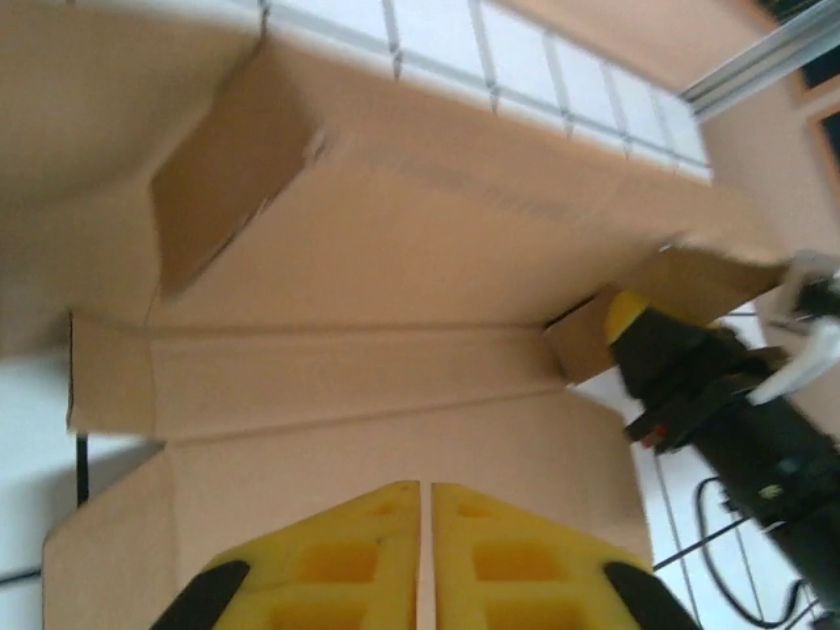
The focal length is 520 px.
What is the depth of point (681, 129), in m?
0.657
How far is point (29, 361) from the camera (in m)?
0.205
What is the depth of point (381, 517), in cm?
7.7
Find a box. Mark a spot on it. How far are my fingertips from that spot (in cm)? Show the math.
Where the fingertips would meet: pixel (425, 507), depth: about 9.4 cm
Box: pixel (316, 289), depth: about 23.6 cm
Forward = object depth - fingertip depth = 23.6 - 9.4 = 14.2 cm
Right of the fingertips: about -4.7 cm
Down from the fingertips: about -4.7 cm
Straight-line distance = sqrt(forward^2 + right^2 + down^2) = sqrt(14.2^2 + (-4.7)^2 + (-4.7)^2) = 15.7 cm
